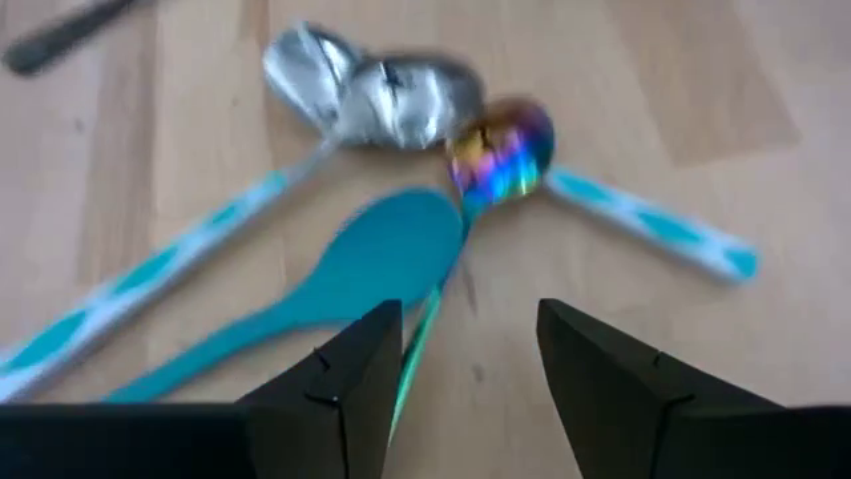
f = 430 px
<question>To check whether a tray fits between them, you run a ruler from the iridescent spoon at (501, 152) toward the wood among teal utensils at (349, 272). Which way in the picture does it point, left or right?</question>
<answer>Left.</answer>
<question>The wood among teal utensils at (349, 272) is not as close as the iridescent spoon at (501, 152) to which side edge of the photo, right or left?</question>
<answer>Right.</answer>
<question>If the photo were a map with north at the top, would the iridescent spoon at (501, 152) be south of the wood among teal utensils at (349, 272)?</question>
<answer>No.</answer>
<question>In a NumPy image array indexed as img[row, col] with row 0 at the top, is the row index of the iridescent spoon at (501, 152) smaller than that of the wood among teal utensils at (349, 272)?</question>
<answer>Yes.</answer>
